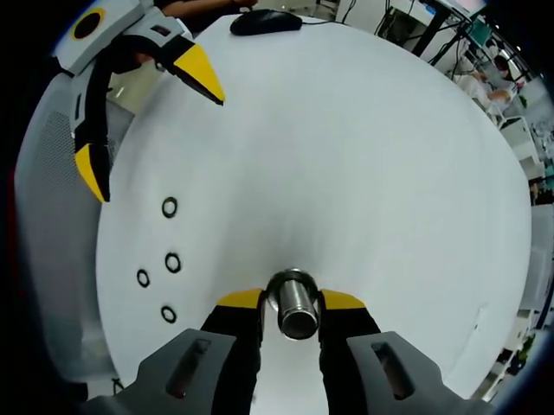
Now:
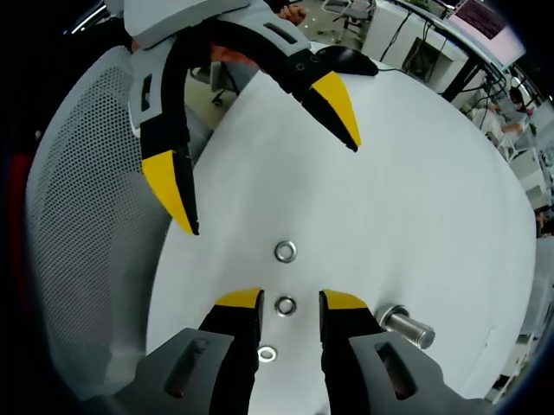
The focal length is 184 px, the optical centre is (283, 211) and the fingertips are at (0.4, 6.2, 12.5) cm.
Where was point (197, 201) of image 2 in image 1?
[111, 176]
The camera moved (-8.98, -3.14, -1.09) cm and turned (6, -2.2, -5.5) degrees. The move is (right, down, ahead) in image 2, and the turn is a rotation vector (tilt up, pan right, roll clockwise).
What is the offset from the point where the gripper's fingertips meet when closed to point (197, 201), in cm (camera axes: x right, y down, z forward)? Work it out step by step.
Match in image 1: (111, 176)
Lens distortion: too large to triangulate
Depth by eye ≈ 16.5 cm
Right of the camera ≈ -8.3 cm
Down from the camera ≈ -1.0 cm
From the fingertips = (right, down, depth) − fingertips = (-8.3, -1.0, 16.5) − (0.4, 6.2, 12.5) = (-8.7, -7.2, 4.0) cm
Between the fingers? no
